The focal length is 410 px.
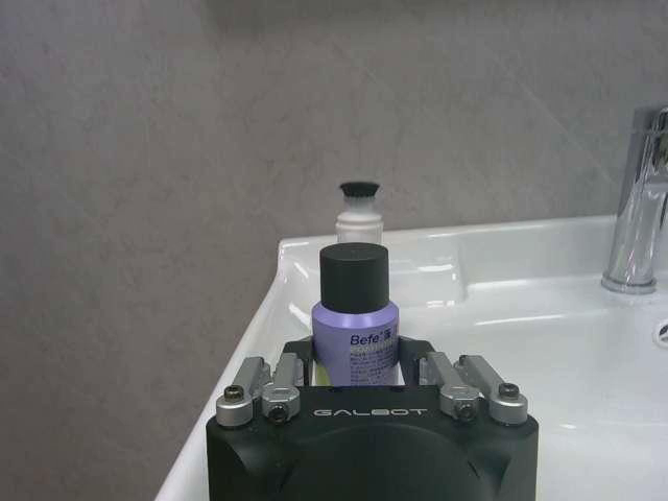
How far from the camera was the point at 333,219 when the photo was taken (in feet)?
1.64

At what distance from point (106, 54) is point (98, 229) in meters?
0.20

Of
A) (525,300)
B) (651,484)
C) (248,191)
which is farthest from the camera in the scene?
(248,191)

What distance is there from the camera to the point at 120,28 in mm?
450

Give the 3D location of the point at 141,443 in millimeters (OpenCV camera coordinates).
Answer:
(-287, 277, 601)

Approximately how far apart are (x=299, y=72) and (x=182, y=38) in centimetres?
13.4

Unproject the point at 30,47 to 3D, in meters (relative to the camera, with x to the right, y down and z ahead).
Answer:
(-0.342, -0.234, 0.456)

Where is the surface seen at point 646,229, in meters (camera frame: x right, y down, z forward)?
(0.316, -0.027, 0.412)

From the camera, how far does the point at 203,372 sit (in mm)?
564

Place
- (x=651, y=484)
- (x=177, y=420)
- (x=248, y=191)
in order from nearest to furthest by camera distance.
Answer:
(x=651, y=484) → (x=248, y=191) → (x=177, y=420)

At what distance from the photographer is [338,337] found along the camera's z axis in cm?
19.7

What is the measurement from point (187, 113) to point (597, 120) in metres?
0.47

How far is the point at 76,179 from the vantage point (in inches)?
19.47

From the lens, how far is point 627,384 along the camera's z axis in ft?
1.31

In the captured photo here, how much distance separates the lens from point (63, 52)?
0.46 meters

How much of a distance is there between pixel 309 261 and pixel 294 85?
20.0cm

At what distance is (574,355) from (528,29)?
0.34 m

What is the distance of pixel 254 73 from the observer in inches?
18.01

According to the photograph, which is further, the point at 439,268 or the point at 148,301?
the point at 148,301

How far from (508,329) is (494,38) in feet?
1.02

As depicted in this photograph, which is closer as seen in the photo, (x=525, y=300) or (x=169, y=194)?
(x=525, y=300)

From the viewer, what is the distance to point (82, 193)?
49.9cm

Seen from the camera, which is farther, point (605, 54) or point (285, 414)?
point (605, 54)
